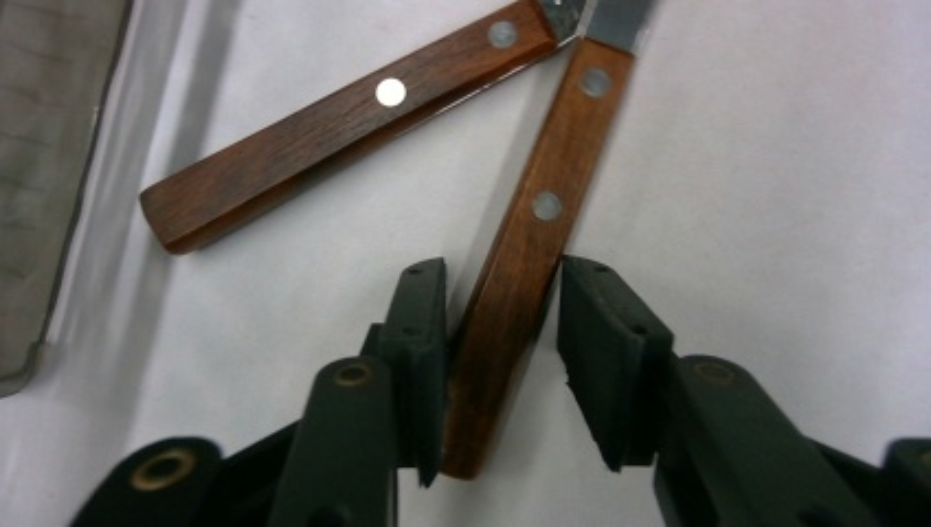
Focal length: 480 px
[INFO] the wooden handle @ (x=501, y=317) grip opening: 1.2cm
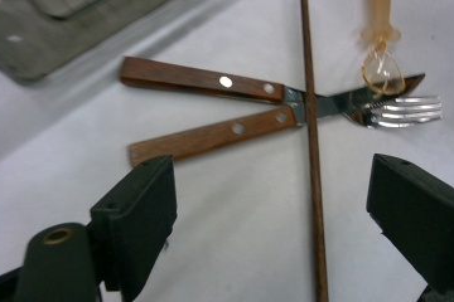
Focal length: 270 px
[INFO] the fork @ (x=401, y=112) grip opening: 1.8cm
